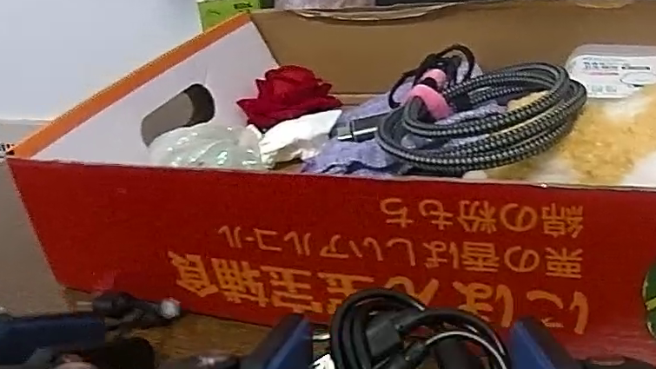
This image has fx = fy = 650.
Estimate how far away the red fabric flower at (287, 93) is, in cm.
40.7
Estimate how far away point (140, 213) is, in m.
0.225
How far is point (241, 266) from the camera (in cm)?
22.2
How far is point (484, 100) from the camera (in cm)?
30.5
